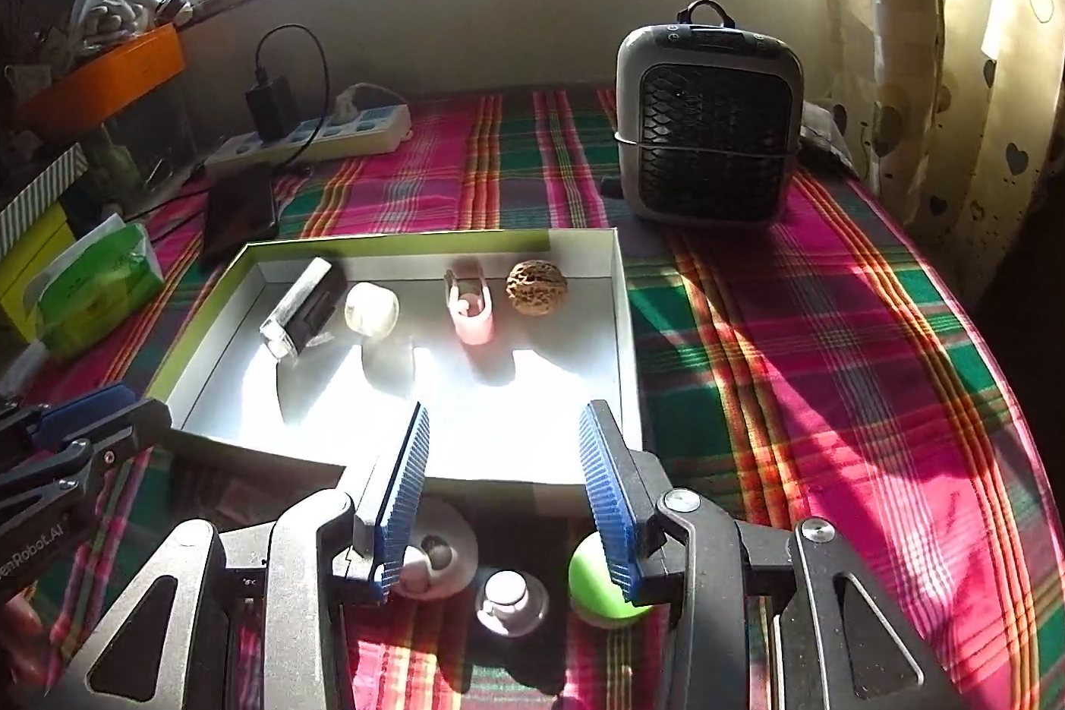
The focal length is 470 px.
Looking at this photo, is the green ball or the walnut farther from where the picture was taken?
The walnut

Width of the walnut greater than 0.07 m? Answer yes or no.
No

